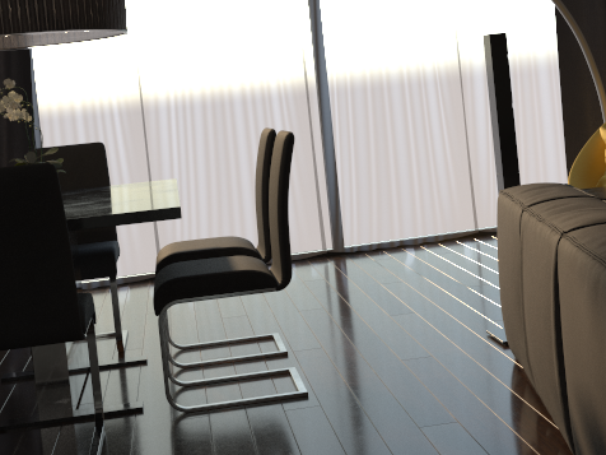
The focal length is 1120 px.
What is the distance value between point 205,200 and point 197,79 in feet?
2.59

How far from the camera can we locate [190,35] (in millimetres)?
7274

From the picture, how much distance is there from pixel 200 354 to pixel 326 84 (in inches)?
115

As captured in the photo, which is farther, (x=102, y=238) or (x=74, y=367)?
(x=102, y=238)

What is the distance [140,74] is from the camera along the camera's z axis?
720cm

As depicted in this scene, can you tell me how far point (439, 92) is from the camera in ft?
25.1

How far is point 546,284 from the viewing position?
313 cm

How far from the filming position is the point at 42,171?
3.42m

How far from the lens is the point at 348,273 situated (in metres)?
6.84

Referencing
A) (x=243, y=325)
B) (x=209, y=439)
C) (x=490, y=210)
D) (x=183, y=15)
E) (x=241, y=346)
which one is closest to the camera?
(x=209, y=439)

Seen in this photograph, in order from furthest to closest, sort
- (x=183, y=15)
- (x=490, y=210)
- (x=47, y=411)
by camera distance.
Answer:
(x=490, y=210), (x=183, y=15), (x=47, y=411)

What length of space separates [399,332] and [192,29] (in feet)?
9.91

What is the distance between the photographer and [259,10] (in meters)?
7.36

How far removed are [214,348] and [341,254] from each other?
103 inches

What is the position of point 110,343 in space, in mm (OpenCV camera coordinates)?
(-926, 551, 5505)

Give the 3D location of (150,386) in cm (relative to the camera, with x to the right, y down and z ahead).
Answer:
(-60, 63, 456)

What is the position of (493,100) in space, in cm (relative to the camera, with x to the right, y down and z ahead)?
(79, -53, 460)

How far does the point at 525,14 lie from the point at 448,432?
4803 millimetres

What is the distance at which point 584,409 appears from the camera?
265 centimetres

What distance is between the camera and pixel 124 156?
7.24 meters

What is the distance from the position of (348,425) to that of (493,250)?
358 cm

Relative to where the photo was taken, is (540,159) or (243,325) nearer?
(243,325)
